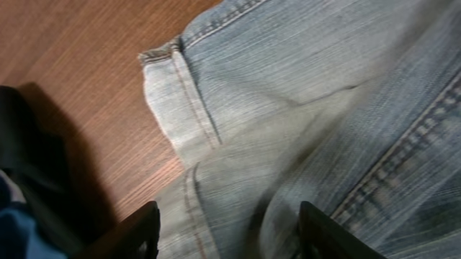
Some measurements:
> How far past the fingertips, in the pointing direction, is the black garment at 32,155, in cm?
About 6.8 cm
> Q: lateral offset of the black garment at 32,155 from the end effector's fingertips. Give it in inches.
Left: 5.5 in
